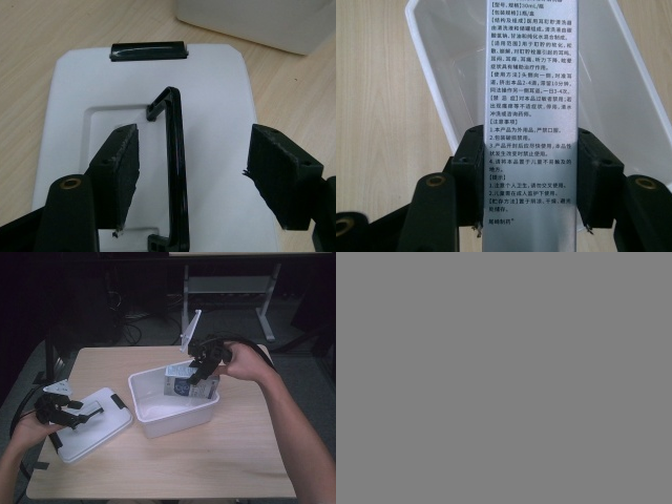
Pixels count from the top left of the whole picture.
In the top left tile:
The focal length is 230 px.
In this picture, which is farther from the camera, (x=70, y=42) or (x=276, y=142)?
(x=70, y=42)

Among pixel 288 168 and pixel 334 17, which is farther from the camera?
pixel 334 17

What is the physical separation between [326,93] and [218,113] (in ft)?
0.404

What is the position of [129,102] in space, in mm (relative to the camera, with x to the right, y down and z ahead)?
(-32, -20, 193)

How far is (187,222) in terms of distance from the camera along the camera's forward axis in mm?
121

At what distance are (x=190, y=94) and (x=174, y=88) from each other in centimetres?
5.7

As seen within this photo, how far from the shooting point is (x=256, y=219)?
16.1 centimetres

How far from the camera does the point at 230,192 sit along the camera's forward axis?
0.168 meters

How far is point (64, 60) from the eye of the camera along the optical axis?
0.682 ft

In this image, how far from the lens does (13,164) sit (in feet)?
0.672

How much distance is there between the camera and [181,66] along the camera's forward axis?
0.203 m

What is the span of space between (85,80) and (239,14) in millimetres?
154

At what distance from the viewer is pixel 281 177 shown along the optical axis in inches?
3.08

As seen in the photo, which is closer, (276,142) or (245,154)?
(276,142)

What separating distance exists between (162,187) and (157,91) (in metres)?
0.079

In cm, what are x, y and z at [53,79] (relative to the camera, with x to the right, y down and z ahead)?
(-10.1, -4.1, 20.3)

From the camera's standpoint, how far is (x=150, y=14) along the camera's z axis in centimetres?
25.8
